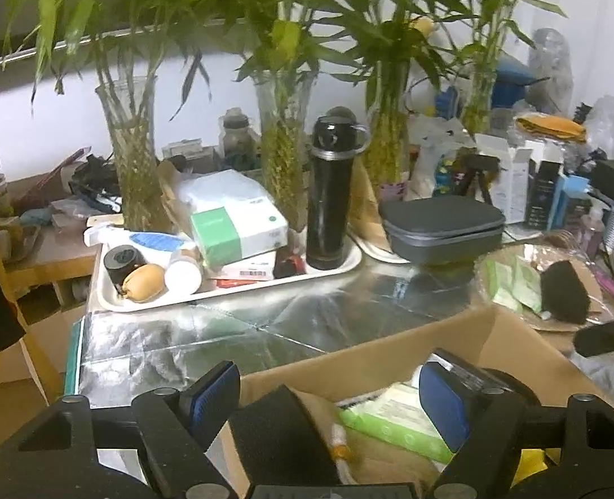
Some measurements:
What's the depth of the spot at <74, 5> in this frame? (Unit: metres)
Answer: approx. 0.431 metres
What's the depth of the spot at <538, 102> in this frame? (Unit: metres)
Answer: approx. 1.236 metres
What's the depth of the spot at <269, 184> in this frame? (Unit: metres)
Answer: approx. 0.734 metres
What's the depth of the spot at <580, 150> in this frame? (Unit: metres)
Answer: approx. 0.826 metres
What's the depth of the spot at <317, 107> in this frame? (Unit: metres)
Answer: approx. 1.182 metres
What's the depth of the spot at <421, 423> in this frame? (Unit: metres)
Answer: approx. 0.255 metres
